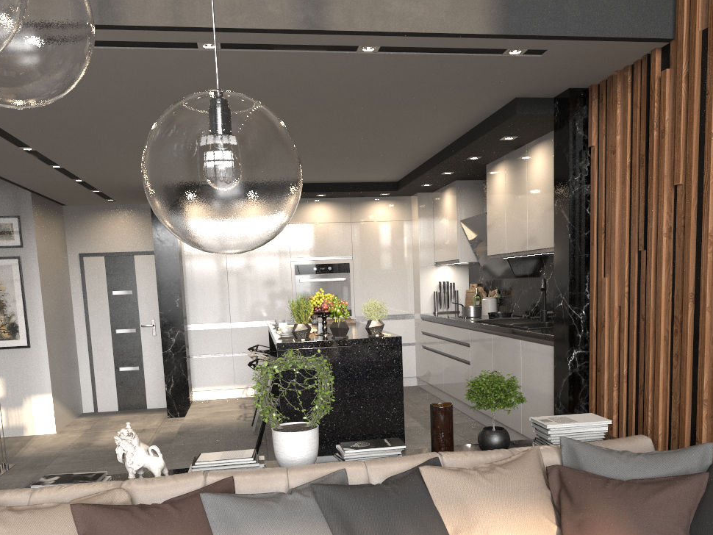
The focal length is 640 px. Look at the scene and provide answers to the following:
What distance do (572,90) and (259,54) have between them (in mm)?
1914

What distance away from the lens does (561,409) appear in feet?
13.4

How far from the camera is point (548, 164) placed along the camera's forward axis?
473cm

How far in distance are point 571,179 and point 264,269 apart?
14.3ft

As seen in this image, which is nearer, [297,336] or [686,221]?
[686,221]

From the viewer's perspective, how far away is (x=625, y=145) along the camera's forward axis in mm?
3641

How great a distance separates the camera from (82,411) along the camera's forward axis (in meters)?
8.22

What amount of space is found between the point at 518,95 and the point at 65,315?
6.12 m

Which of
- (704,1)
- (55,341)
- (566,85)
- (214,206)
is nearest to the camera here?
(214,206)

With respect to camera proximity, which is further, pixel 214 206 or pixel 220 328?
pixel 220 328

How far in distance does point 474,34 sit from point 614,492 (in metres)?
2.09

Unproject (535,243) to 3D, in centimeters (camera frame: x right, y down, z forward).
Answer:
(135, -17, 494)

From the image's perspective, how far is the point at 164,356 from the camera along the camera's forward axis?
23.2 feet

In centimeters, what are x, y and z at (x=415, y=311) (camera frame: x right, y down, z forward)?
(72, 54, 784)

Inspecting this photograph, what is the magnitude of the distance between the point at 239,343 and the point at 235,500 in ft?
17.7

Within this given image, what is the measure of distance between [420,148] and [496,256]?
3.76ft

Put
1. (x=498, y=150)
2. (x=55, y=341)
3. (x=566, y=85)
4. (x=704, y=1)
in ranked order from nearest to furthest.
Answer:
(x=704, y=1), (x=566, y=85), (x=498, y=150), (x=55, y=341)

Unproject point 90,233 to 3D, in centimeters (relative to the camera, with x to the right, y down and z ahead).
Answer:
(-336, -42, 834)

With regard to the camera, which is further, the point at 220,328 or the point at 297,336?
the point at 220,328

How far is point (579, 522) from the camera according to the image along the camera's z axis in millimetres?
2274

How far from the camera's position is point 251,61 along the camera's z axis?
11.0ft

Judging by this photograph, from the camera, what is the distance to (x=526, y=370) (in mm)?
4660

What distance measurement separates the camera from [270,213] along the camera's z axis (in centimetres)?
95
